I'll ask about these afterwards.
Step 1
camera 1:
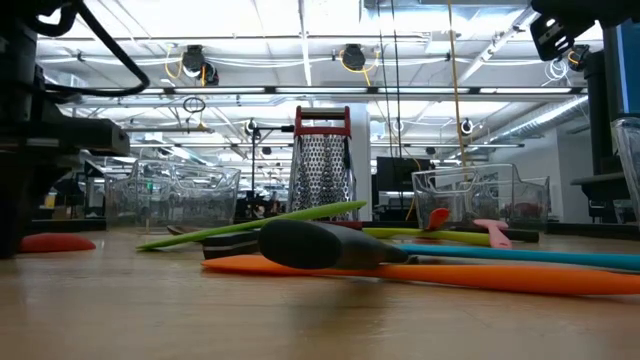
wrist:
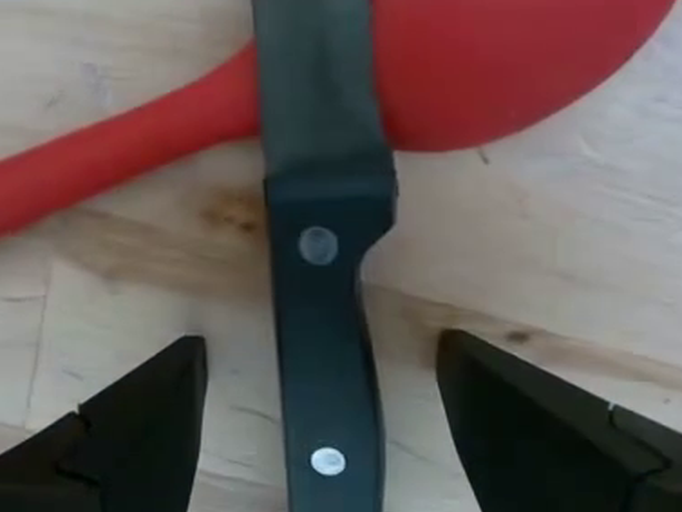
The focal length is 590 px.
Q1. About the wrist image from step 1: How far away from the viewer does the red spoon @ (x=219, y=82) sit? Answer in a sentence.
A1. The estimated depth of the red spoon @ (x=219, y=82) from the camera is 8.5 centimetres.

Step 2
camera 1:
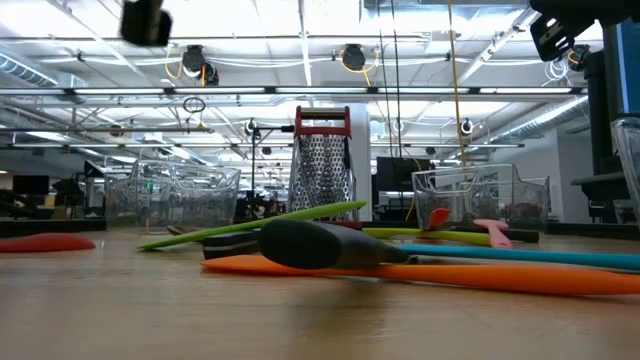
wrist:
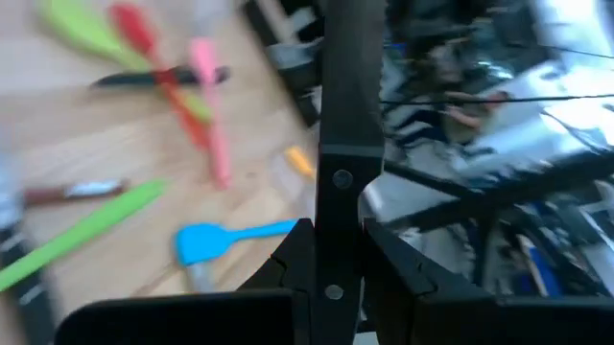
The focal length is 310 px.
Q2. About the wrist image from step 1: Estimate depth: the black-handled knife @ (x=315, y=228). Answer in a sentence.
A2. From the lens, the black-handled knife @ (x=315, y=228) is about 8.5 centimetres away.

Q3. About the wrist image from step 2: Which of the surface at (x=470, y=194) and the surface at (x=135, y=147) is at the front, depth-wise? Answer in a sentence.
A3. The nearer to the camera, of the surface at (x=470, y=194) and the surface at (x=135, y=147), is the surface at (x=135, y=147).

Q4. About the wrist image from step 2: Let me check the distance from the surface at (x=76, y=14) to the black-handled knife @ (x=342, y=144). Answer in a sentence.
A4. The distance of the surface at (x=76, y=14) from the black-handled knife @ (x=342, y=144) is about 35.2 centimetres.

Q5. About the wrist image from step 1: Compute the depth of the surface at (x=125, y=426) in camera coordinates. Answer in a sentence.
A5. The distance between the lens and the surface at (x=125, y=426) is 6.8 centimetres.

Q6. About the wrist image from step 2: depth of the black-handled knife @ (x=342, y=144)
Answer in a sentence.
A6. The estimated depth of the black-handled knife @ (x=342, y=144) from the camera is 8.9 centimetres.

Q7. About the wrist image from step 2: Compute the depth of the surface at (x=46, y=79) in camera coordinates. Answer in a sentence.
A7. The range from the camera to the surface at (x=46, y=79) is 26.7 centimetres.

